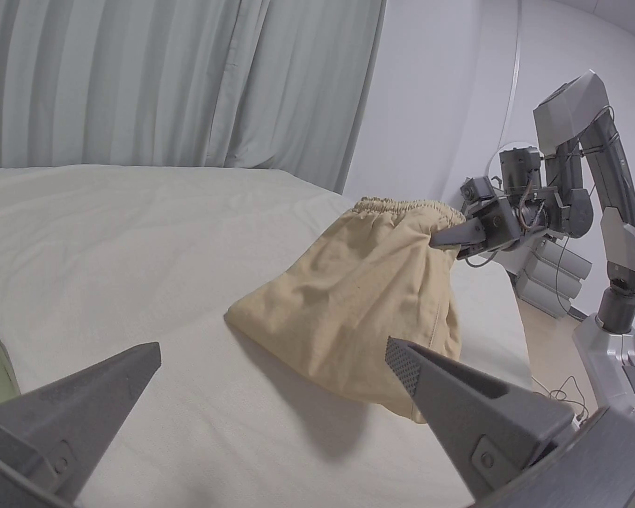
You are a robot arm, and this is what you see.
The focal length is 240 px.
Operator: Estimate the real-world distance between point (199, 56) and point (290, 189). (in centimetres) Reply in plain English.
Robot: Measured point to point, point (199, 56) and point (290, 189) are 79.7cm apart.
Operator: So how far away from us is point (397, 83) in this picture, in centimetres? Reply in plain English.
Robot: The depth of point (397, 83) is 172.7cm.
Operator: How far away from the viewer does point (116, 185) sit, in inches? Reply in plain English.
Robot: Looking through the camera, point (116, 185) is about 22.8in away.
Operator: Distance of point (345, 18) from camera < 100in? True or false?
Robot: True
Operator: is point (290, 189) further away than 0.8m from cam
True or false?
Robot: True
